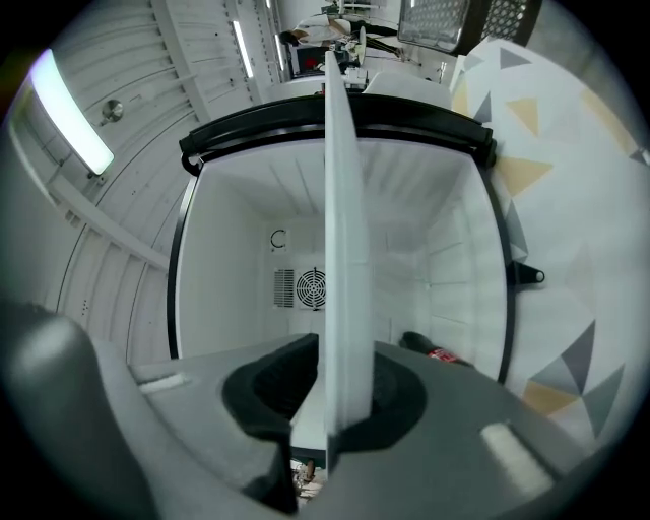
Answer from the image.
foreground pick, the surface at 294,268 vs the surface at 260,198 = surface at 260,198
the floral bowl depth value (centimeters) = not visible
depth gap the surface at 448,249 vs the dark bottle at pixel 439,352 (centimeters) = 4.8
